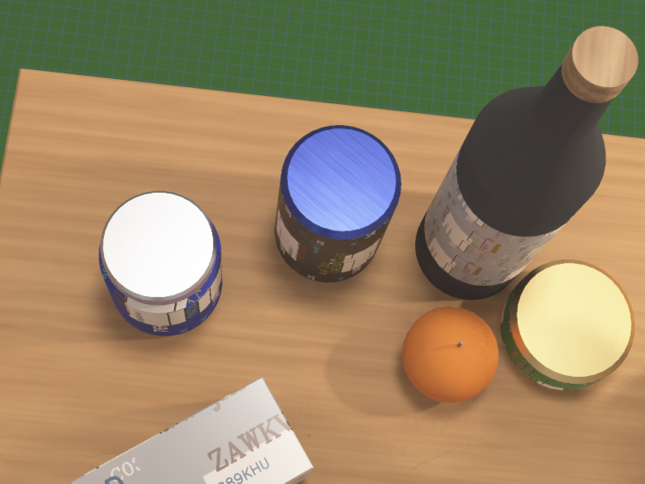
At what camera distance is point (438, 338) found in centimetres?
70.6

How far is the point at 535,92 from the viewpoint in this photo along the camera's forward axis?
0.567m

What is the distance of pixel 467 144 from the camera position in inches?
24.03

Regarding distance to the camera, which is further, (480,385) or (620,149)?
(620,149)

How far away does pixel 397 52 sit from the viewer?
1671 millimetres

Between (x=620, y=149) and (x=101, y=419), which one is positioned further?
(x=620, y=149)

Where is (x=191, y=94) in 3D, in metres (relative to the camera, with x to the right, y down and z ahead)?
(-0.094, -0.106, 0.801)

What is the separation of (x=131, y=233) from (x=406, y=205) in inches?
8.38

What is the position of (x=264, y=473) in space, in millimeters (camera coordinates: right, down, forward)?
(-35, 136, 657)

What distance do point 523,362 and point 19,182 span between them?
1.200 ft

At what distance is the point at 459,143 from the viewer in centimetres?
80.6

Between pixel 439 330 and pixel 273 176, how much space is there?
17.0cm

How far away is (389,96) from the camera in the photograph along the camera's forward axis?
164.9 centimetres

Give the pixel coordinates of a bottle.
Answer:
(523,171)

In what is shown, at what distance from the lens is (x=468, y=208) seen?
2.077ft

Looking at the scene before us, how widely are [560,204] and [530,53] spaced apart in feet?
3.758

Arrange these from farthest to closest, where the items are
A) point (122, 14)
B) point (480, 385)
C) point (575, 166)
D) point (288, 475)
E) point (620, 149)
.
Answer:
point (122, 14), point (620, 149), point (480, 385), point (288, 475), point (575, 166)

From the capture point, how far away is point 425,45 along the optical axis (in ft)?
5.504
